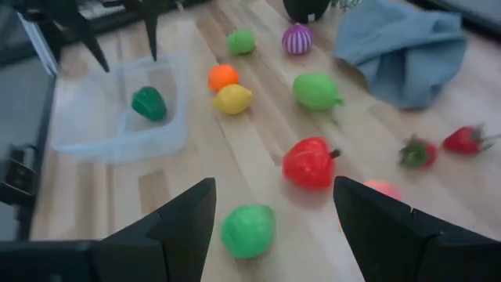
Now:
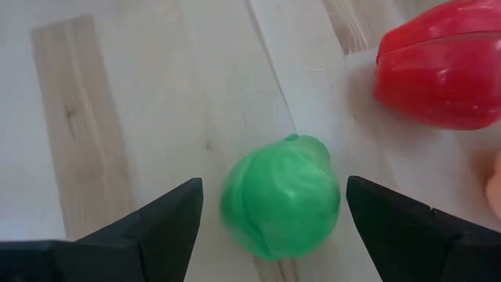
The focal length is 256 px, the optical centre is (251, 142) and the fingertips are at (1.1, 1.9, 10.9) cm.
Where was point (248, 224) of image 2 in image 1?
[230, 238]
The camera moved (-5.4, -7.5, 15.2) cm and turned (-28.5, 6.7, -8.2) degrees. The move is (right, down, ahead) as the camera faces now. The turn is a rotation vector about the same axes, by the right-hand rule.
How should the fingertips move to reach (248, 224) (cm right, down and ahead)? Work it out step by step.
Match in image 1: (230, 238)
Lens distortion: small
Without the rotation = (230, 238) rotated by (28.5, -6.7, 8.2) degrees = (197, 101)
Shift in y = 101 - 224 = -123 px
Pixels from centre = 101 - 142 = -41 px
Depth = (focal length * move down - pixels from centre * move ahead) / shift = (256 * (-7.5) - (-41) * 15.2) / (-123) = (-1920 - (-623.2)) / (-123) = -1296.8 / (-123) = 10.5 cm
Right of the camera = (x - centre x) * depth / focal length = (248 - 251) * 10.5 / 256 = -0.1 cm
Down from the camera = (y - centre y) * depth / focal length = (224 - 142) * 10.5 / 256 = 3.4 cm
From the fingertips = (right, down, depth) - fingertips = (-0.1, 3.4, 10.5) - (1.1, 1.9, 10.9) = (-1.2, 1.5, -0.4) cm
If I closed now, would that point be between the fingertips? maybe
